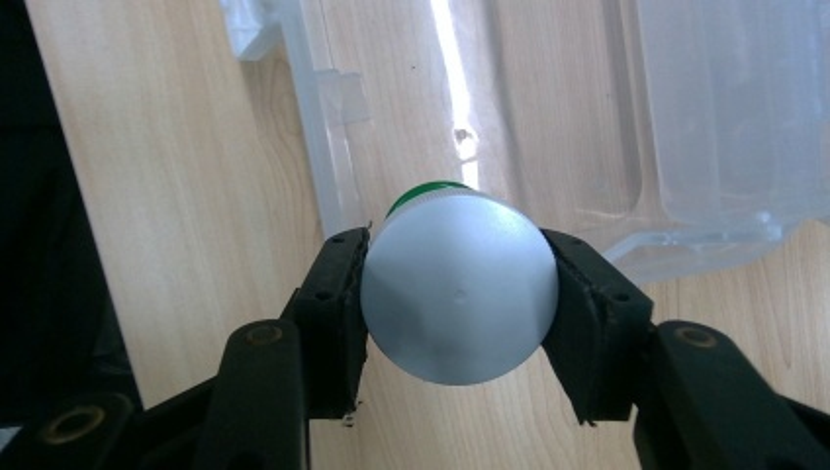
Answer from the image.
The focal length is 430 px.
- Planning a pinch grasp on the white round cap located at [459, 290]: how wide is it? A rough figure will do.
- Roughly 4cm
